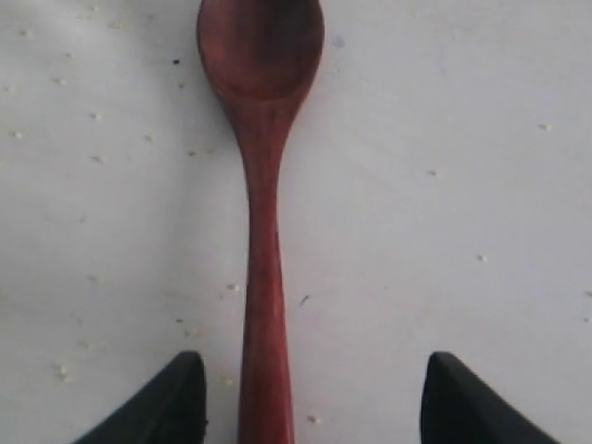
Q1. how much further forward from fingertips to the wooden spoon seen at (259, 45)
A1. Around 92 millimetres forward.

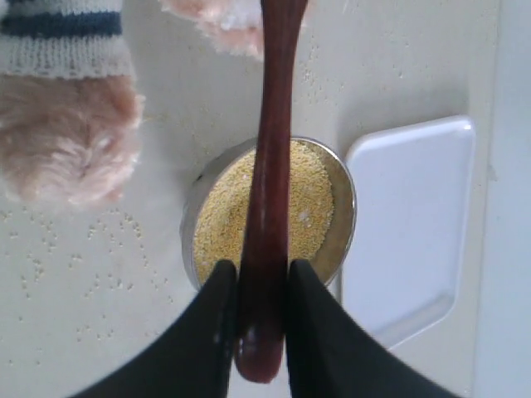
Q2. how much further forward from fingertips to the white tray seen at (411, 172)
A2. Around 313 millimetres forward.

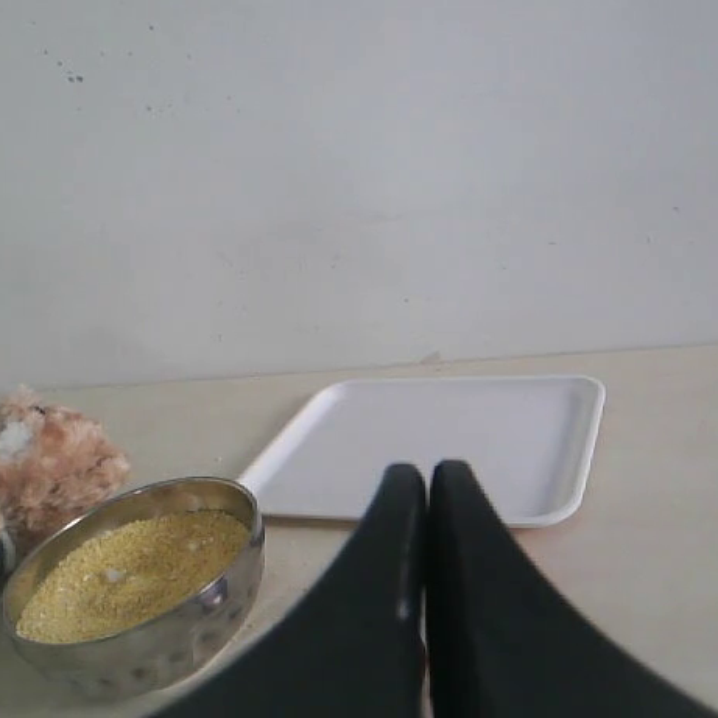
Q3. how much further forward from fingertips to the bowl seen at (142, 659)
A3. Around 195 millimetres forward.

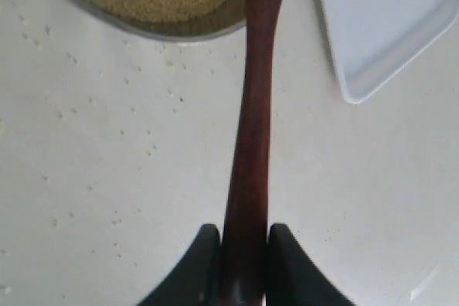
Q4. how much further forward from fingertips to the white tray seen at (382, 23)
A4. Around 265 millimetres forward.

